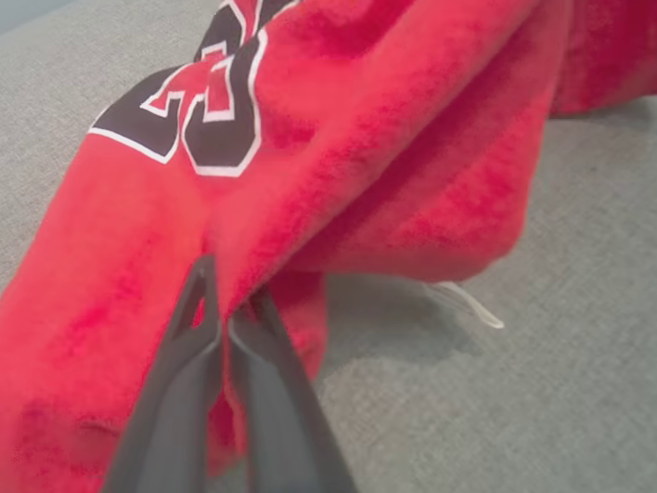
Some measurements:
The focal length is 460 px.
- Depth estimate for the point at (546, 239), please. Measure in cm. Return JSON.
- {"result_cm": 18.5}
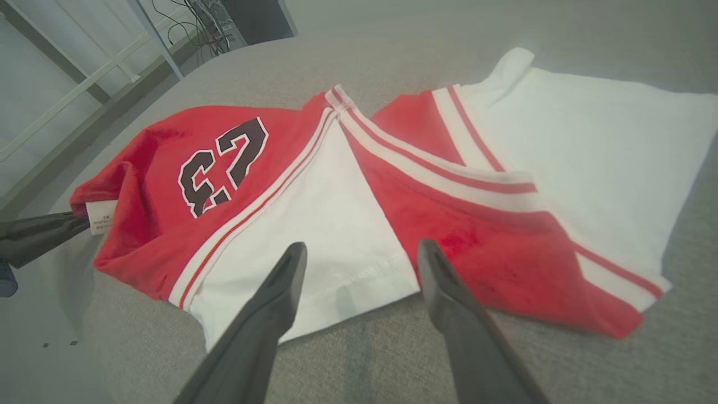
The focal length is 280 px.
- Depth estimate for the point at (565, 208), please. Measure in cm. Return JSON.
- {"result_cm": 12.3}
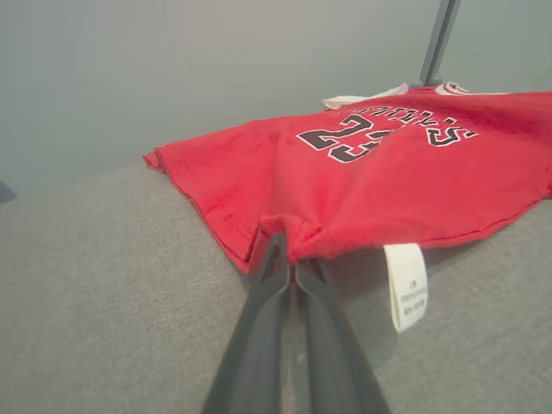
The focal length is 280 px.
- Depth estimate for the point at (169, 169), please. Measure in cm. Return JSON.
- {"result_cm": 26.7}
